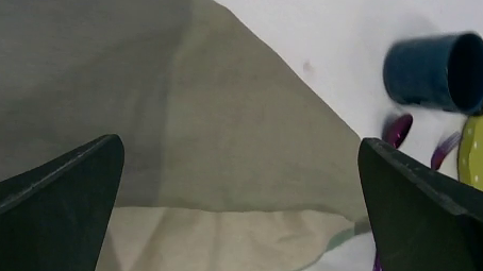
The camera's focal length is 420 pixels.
If this photo were printed and then turned round through a half circle, which side would the placemat near x=134, y=81 be on, right or left?
1. right 2. left
1
If I crop the image to keep only what lies left of the gripper, will the mug still be in the crop?
1. yes 2. no
2
